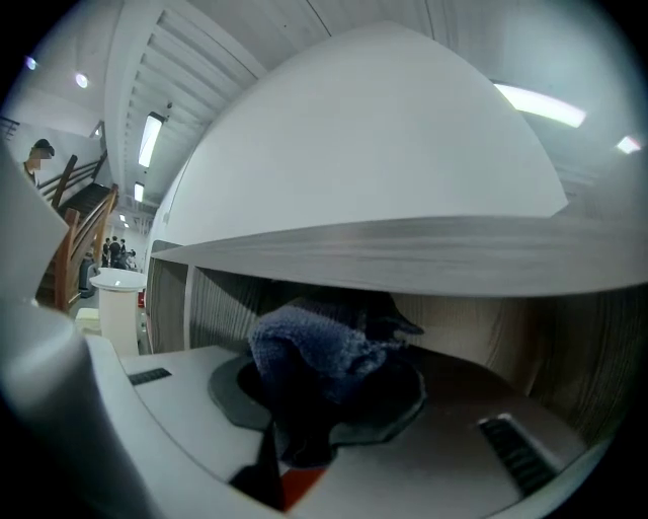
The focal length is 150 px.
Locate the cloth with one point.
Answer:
(309,340)

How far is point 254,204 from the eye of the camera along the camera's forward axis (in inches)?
11.15

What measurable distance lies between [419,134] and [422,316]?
0.737 ft

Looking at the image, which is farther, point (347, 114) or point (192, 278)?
point (347, 114)

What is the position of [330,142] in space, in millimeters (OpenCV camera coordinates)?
(14, -189, 222)

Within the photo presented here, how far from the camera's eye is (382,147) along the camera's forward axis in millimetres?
176

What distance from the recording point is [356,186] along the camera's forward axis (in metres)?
0.184

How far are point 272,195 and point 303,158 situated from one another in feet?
0.280

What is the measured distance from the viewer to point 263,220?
0.257 meters

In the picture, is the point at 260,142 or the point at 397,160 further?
the point at 260,142

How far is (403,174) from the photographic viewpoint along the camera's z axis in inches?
6.17

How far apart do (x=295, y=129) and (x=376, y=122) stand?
0.189 meters

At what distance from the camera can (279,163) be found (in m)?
0.275

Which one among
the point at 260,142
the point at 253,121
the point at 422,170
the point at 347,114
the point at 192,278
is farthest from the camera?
the point at 253,121

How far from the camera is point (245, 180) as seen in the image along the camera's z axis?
12.93 inches

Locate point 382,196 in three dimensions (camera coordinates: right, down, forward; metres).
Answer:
(0.070, -0.069, 0.165)

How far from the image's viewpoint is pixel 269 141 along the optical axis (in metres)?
0.323
